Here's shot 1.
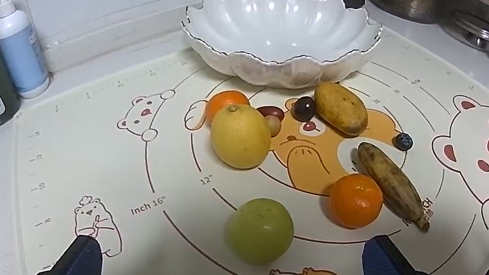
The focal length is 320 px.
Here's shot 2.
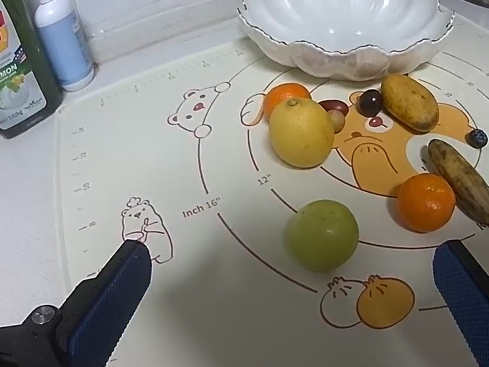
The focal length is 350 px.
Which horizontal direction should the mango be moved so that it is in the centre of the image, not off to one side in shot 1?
Left
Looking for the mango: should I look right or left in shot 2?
Right
